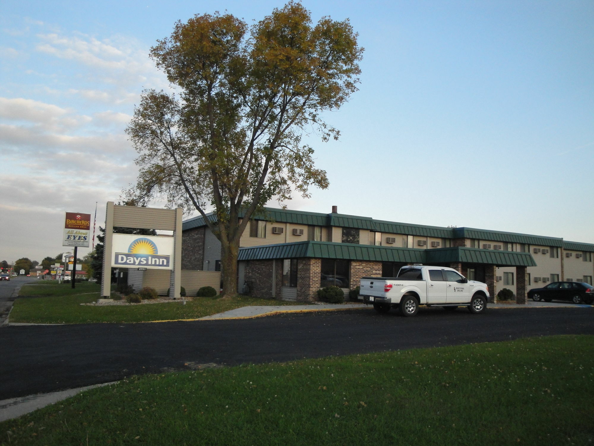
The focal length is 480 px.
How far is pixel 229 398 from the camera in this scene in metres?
6.09

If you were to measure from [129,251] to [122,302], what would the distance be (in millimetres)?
2484

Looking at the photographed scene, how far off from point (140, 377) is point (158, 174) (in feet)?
69.8

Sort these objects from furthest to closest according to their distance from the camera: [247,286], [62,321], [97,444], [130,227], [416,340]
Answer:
1. [247,286]
2. [130,227]
3. [62,321]
4. [416,340]
5. [97,444]

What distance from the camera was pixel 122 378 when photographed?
26.2 ft

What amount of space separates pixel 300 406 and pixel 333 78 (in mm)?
22798

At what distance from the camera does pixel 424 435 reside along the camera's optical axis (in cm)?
484

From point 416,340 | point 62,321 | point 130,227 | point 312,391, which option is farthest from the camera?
point 130,227

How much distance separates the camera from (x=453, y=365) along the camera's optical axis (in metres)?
7.79

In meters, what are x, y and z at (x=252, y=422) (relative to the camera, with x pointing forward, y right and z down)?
(5.29, -0.48, 2.17)

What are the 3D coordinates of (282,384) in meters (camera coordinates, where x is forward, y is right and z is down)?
(6.62, -0.20, 2.21)

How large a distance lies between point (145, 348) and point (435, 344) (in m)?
6.68

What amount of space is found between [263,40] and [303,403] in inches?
838

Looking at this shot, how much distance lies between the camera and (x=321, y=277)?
81.8 ft

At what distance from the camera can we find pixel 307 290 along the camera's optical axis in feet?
79.9

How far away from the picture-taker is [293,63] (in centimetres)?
2428

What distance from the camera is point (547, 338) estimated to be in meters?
11.6

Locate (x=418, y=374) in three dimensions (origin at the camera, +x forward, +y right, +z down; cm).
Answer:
(716, 180, 224)

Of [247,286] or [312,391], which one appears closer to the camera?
[312,391]

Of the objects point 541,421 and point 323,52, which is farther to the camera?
point 323,52

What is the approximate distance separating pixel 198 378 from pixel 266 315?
11.4 meters

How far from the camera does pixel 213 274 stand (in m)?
30.8

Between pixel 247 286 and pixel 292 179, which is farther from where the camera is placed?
pixel 247 286
